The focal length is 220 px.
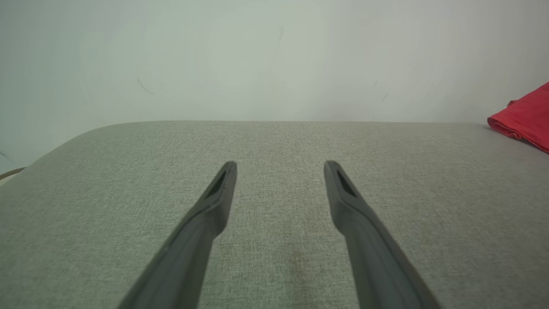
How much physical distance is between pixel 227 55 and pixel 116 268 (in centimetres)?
41.9

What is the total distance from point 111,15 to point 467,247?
0.62 m

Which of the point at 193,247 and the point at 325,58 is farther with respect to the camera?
the point at 325,58

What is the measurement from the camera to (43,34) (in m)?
0.41

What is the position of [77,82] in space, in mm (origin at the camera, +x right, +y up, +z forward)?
(-431, 157, 456)

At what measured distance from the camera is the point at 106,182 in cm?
21.8

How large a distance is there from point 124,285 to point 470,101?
0.74m

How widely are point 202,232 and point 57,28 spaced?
1.952ft

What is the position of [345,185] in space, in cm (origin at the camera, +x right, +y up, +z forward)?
(2.8, -1.2, 8.7)

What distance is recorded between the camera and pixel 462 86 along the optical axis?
0.51 metres

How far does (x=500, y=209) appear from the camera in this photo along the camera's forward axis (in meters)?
0.19

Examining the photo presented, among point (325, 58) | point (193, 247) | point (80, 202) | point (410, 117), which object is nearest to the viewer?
point (193, 247)

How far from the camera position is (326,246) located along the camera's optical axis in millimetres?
159

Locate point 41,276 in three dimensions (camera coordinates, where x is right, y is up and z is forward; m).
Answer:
(-0.156, -0.082, 0.139)

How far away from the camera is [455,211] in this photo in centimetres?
18.5

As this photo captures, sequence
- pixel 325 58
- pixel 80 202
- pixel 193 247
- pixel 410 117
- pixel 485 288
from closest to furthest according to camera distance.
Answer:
pixel 193 247
pixel 485 288
pixel 80 202
pixel 325 58
pixel 410 117

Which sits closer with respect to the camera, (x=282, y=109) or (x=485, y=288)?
(x=485, y=288)

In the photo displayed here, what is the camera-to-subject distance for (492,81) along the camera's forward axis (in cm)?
50.9

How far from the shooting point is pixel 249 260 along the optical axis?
15.0cm

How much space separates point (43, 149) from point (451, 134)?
0.88 metres

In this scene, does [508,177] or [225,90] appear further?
[225,90]

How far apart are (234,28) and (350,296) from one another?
467 mm

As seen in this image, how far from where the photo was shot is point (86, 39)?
0.42m
